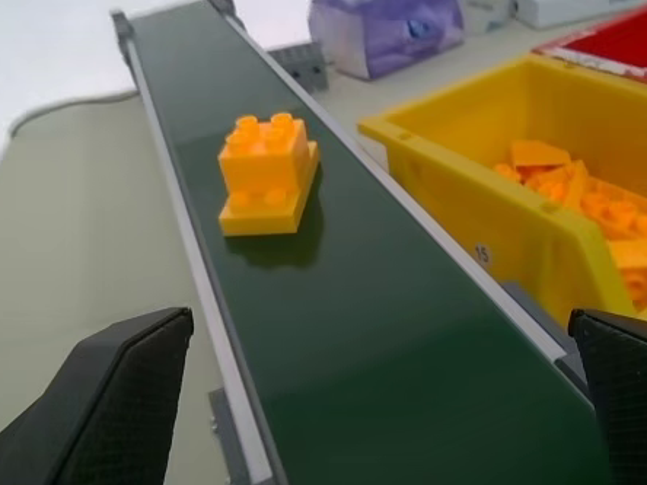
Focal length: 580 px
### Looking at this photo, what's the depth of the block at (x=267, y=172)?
Depth: 23.5 cm.

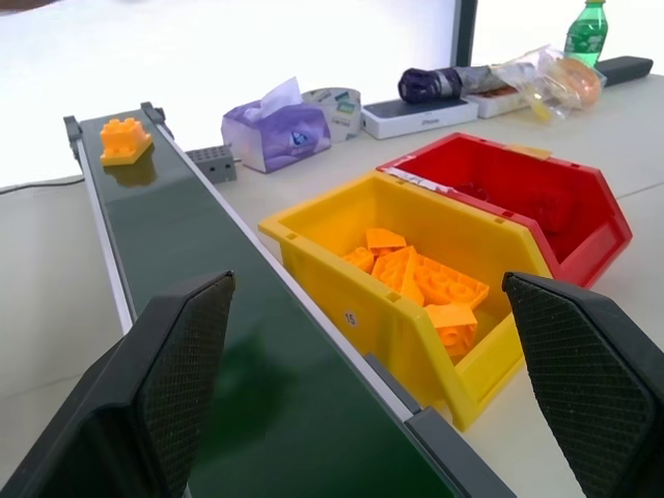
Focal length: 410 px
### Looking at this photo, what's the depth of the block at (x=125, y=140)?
Depth: 42.6 cm.

